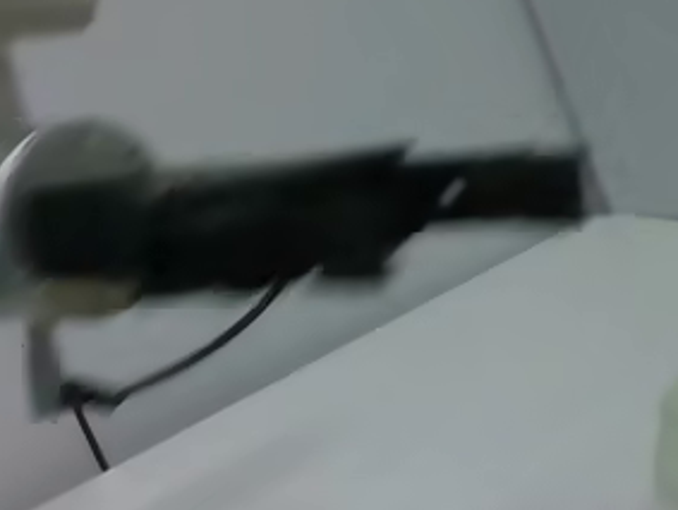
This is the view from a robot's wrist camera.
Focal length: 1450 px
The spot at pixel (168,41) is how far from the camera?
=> approx. 34.5in
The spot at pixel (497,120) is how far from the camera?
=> approx. 37.1in
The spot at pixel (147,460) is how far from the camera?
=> approx. 33.5in
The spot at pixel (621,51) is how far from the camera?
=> approx. 33.9in
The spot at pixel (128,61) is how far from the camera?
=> approx. 34.3in
